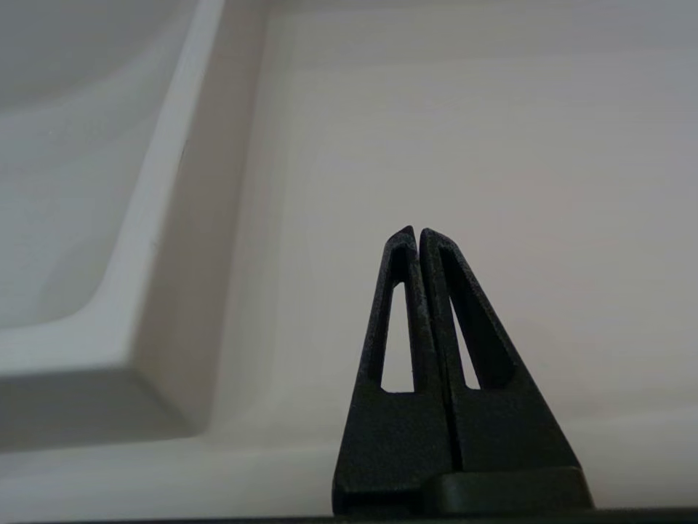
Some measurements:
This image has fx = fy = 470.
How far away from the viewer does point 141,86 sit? 37.9 centimeters
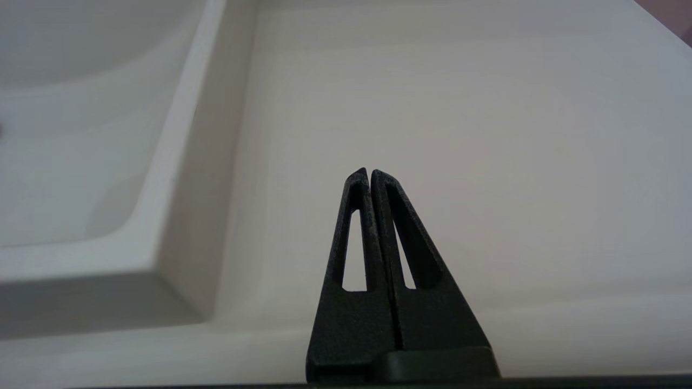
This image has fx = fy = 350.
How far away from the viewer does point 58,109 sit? 35.8 centimeters
